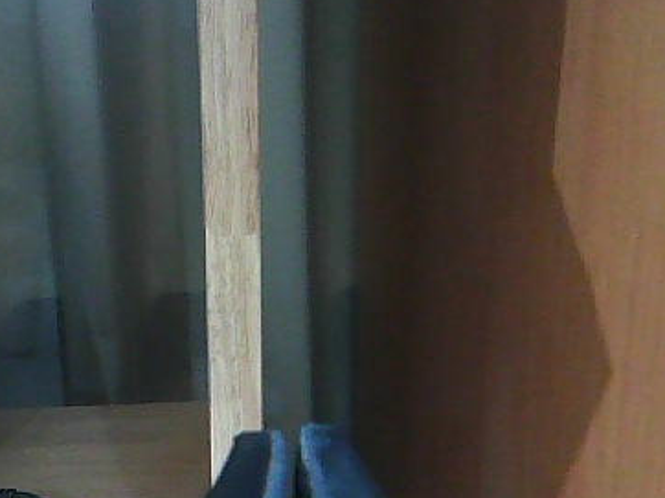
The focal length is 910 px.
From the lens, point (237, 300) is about 29.7 centimeters away.
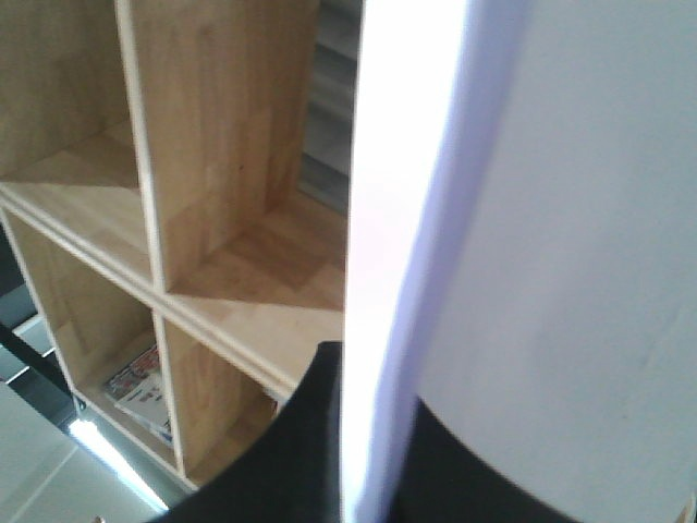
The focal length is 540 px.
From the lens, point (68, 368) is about 110.4 centimeters away.
